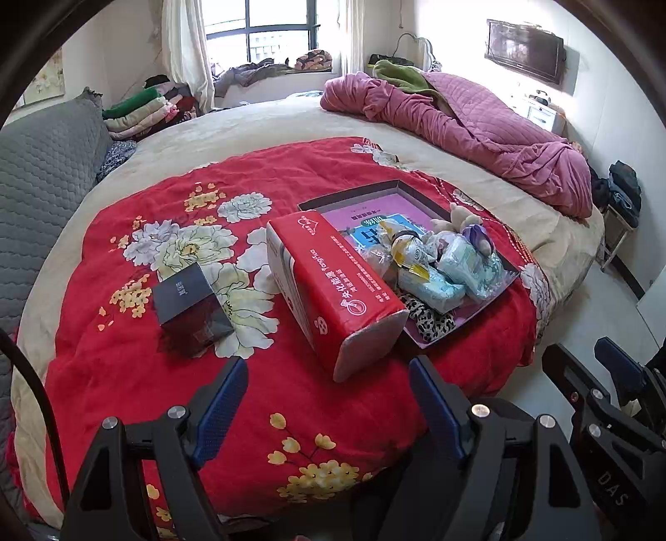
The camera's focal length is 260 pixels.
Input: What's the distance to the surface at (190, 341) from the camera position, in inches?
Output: About 10.5 inches.
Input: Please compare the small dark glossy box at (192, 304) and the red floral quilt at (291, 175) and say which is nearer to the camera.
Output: The closer one is the small dark glossy box.
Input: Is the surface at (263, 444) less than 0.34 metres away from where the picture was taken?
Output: yes
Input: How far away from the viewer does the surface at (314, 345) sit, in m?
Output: I'd estimate 0.266 metres.
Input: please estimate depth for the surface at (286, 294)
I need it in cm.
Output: Roughly 29.8 centimetres from the viewpoint.
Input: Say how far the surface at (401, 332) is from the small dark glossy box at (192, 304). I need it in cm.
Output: Somewhere around 22.7 centimetres.
